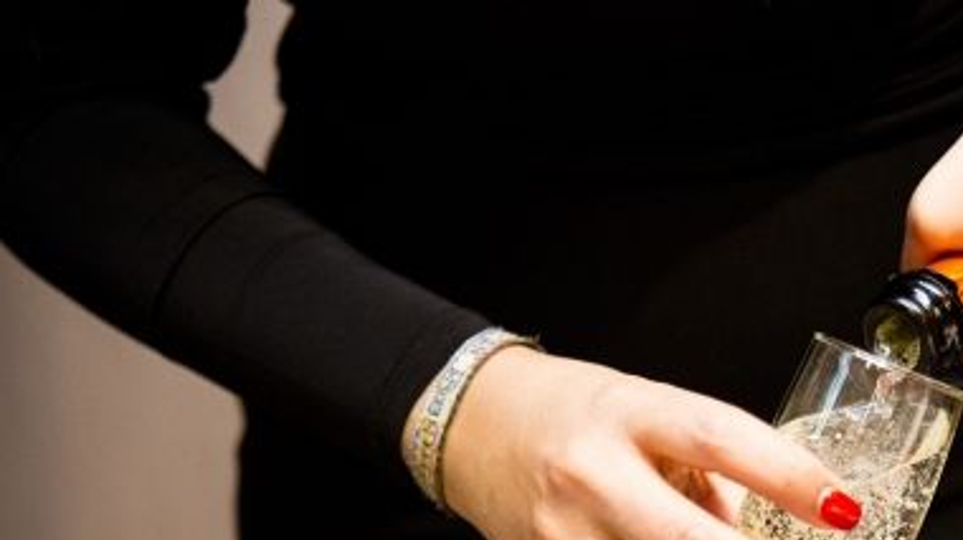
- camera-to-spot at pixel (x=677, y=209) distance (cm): 121
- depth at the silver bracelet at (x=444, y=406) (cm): 104
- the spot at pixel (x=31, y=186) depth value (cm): 114
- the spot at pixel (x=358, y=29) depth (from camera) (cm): 120
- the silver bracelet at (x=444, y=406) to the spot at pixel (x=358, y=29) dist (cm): 23
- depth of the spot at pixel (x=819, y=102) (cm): 121
